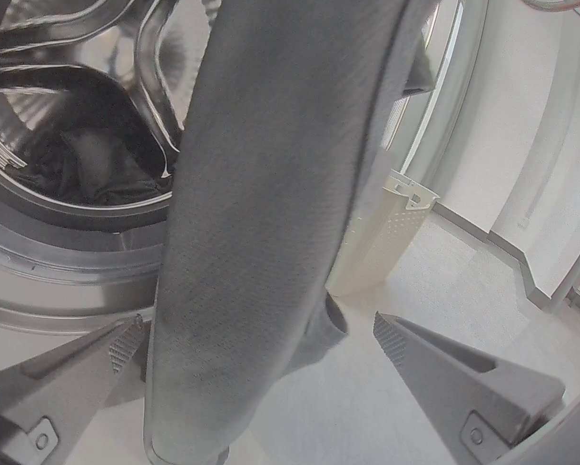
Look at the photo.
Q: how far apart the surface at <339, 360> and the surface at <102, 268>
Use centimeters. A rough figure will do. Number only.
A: 54
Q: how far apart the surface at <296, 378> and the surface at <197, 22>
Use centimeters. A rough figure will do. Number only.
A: 70
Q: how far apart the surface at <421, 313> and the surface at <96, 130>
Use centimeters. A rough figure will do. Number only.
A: 101
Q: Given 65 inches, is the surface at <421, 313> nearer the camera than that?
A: Yes
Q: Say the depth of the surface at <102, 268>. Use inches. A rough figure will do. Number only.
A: 6
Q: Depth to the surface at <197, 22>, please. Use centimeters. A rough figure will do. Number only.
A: 31
